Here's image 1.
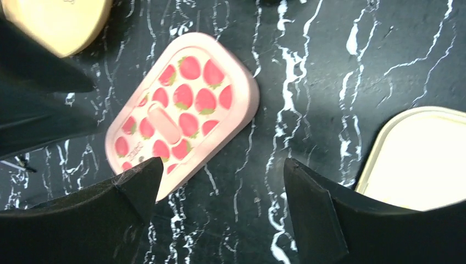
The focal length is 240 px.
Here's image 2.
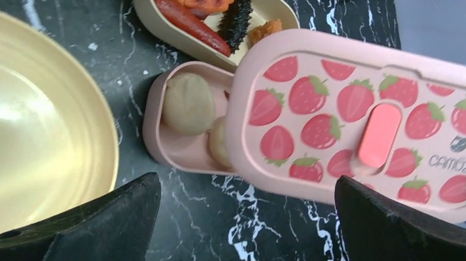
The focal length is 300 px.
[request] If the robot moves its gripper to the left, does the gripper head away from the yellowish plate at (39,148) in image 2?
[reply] Nope.
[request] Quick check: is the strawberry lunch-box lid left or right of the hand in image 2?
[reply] Right.
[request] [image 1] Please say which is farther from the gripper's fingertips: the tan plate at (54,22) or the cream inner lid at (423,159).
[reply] The tan plate.
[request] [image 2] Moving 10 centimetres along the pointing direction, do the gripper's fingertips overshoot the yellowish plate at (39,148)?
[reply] Yep.
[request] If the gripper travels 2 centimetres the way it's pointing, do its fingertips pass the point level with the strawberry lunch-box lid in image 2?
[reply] Nope.
